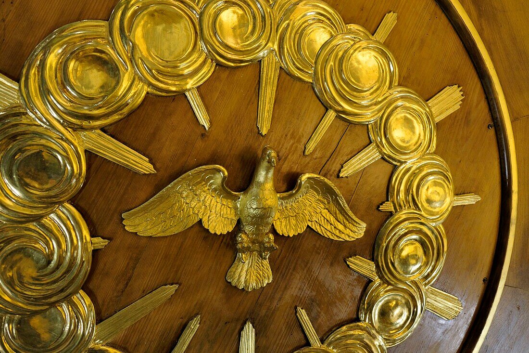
Quick one: depth of the golden sunburst ray at <332, 113>?
[1] 1.55 metres
[2] 3.00 metres
[1] 1.55 metres
Teleop here, how wide is the gold swirl medallion at <79, 79> so I can set the jaws?
[1] 0.06 metres
[2] 0.15 metres
[3] 0.09 metres
[4] 0.23 metres
[4] 0.23 metres
Please tell me how long the gilded dove sculpture is.
[1] 0.49 metres
[2] 1.24 metres
[3] 0.30 metres
[4] 0.78 metres
[1] 0.49 metres
In this picture, how far from the camera is the gilded dove sculpture?
[1] 2.48 metres
[2] 0.48 metres
[3] 1.44 metres
[4] 0.83 metres
[3] 1.44 metres
Quick question, how long is the golden sunburst ray at <332, 113>?
[1] 0.22 metres
[2] 0.36 metres
[2] 0.36 metres
How far from the camera would you say the gold swirl medallion at <79, 79> is?
[1] 0.35 metres
[2] 0.68 metres
[3] 1.31 metres
[4] 0.18 metres
[3] 1.31 metres
